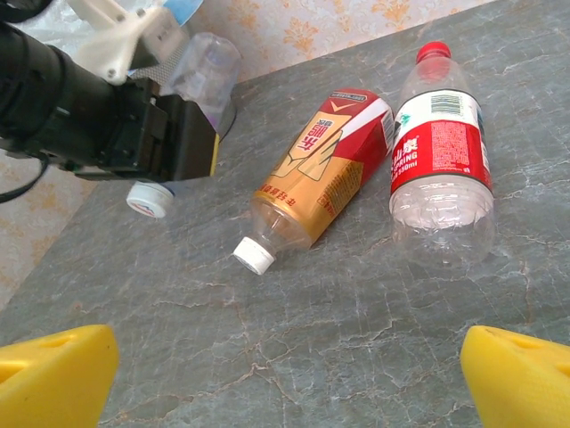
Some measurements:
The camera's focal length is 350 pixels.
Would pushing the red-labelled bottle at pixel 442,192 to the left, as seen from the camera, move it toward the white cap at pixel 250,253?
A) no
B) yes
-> B
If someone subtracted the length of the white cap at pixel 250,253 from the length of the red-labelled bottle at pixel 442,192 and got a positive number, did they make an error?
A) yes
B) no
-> B
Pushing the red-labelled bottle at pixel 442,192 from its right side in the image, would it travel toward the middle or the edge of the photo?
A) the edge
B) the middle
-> B
